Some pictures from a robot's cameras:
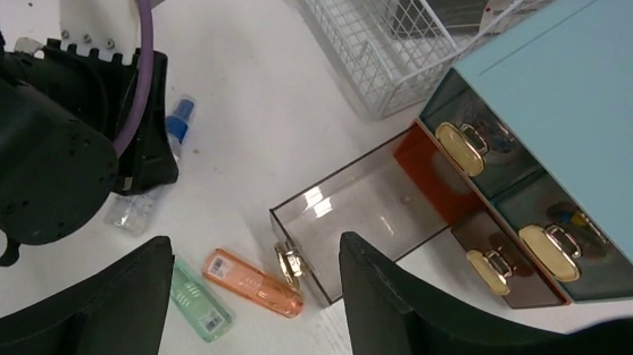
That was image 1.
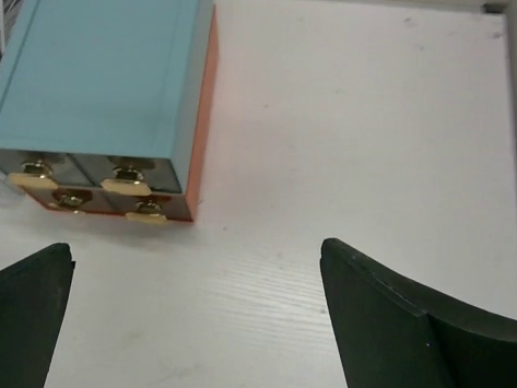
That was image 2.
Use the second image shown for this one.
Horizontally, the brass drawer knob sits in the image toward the left.
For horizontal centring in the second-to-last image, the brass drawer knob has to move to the left.
